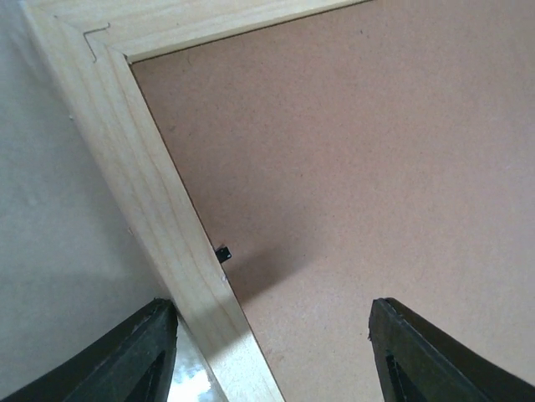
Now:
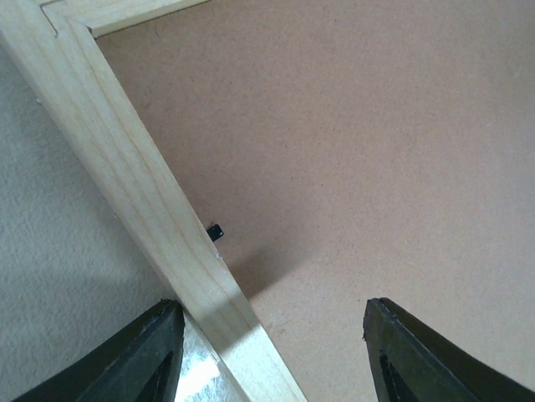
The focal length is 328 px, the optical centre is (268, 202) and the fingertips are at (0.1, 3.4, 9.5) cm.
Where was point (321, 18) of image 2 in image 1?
[347, 55]
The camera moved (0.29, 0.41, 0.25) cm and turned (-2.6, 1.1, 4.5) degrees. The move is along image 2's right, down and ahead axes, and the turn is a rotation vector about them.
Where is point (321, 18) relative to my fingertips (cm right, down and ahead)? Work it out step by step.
In image 1: (347, 55)
Lens distortion: small, but the point shifts too little to triangulate reliably
Estimated depth ≈ 12.5 cm
Right of the camera = (x - centre x) × depth / focal length = (321 - 268) × 12.5 / 328 = 2.0 cm
Down from the camera = (y - centre y) × depth / focal length = (18 - 202) × 12.5 / 328 = -7.0 cm
Offset = (right, down, depth) - fingertips = (2.0, -7.0, 12.5) - (0.1, 3.4, 9.5) = (1.9, -10.4, 3.0) cm
Is that point where the fingertips would close? no
